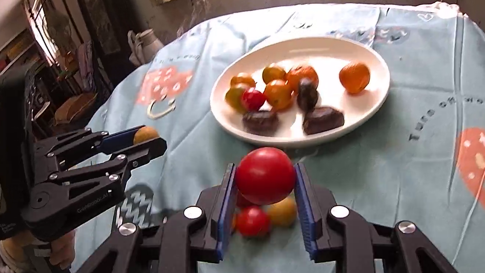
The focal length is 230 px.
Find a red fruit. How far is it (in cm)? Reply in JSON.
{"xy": [265, 173], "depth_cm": 10.3}
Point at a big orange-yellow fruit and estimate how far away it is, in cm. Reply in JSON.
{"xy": [355, 74], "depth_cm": 27.1}
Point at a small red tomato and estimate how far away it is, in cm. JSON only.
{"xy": [252, 99], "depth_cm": 27.9}
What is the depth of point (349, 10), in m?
0.520
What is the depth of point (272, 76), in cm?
31.8
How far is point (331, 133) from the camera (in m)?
0.213
